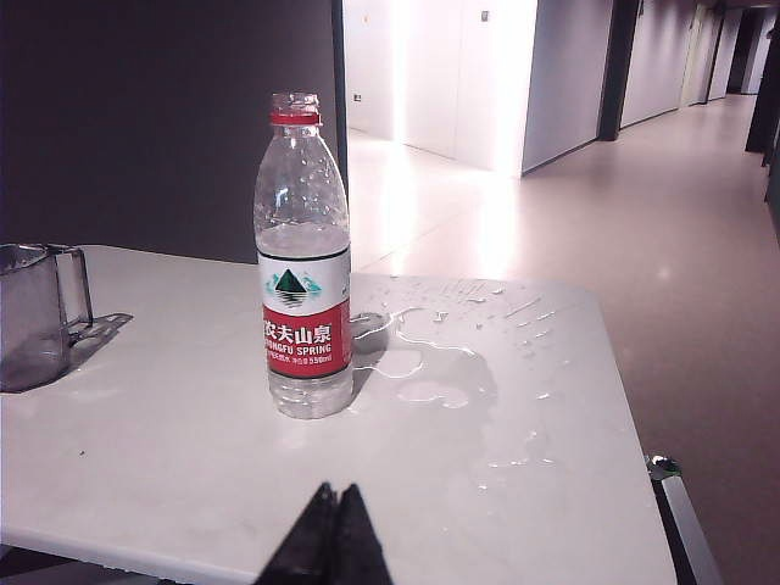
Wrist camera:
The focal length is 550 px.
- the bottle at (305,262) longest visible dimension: 8.9 inches
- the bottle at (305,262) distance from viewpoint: 14.3 inches
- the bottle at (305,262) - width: 2.4 inches
